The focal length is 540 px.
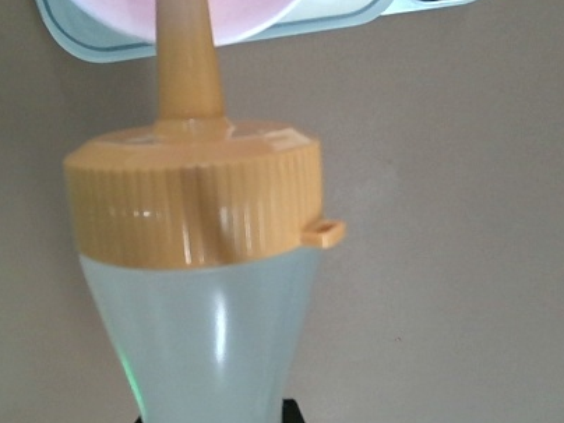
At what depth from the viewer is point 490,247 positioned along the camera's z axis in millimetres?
384

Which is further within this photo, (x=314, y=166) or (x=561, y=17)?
(x=561, y=17)

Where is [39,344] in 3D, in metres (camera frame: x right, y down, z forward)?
(-0.179, 0.098, 0.389)

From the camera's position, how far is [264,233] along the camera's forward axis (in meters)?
0.09

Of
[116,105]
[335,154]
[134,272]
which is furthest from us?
[335,154]

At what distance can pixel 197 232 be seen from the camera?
0.291 feet

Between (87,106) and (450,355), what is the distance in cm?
35.0

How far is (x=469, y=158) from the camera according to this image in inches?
13.09

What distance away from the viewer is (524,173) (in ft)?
1.13

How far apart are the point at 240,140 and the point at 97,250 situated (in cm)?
3.2

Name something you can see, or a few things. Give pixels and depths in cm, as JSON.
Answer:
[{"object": "sauce", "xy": [198, 353], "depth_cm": 9.9}]

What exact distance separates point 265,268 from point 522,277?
1.194 feet

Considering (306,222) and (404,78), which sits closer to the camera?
(306,222)

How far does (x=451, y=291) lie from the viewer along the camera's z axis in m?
0.41

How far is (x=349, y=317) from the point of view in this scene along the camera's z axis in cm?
41.3

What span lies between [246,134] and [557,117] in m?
0.28

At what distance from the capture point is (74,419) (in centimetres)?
45.4

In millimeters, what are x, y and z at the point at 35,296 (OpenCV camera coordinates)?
(-168, 58, 360)
